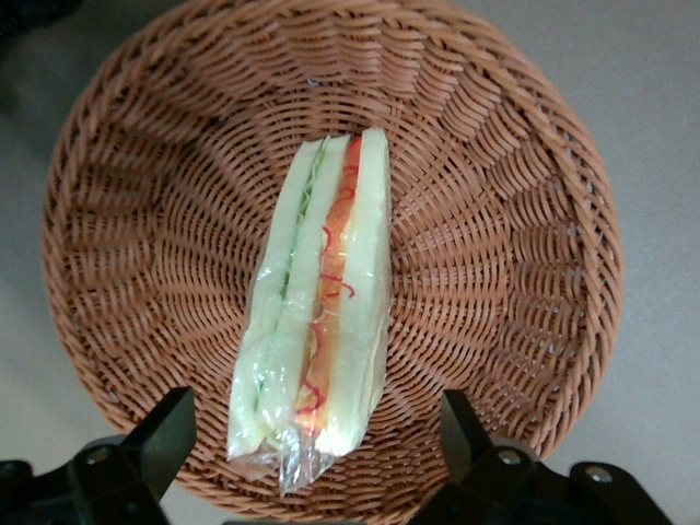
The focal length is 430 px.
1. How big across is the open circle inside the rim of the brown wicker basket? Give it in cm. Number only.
27.5
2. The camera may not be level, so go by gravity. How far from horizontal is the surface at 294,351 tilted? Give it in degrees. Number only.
43
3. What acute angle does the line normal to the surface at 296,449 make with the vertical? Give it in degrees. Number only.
13
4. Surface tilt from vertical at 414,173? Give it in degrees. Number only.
85
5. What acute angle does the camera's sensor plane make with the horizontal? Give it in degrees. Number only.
16
